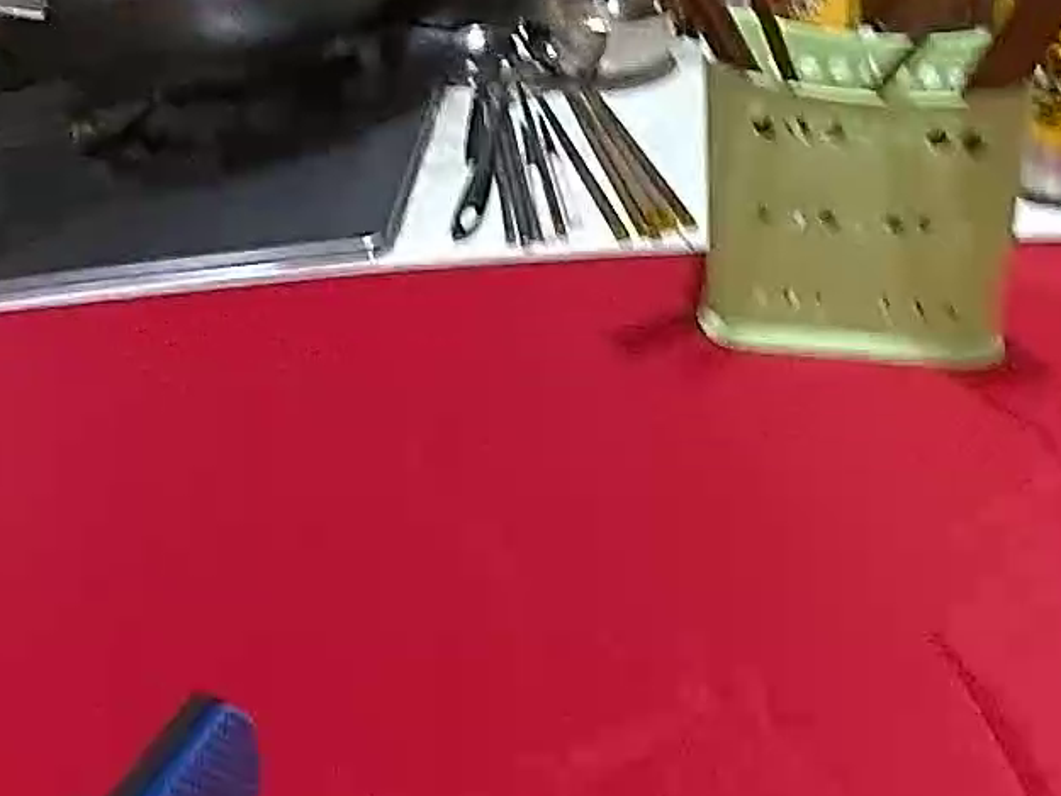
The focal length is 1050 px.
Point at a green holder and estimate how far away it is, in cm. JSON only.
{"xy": [863, 211], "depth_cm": 43.2}
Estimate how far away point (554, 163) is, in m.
0.659
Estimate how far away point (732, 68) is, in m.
0.406
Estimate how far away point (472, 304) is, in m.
0.511
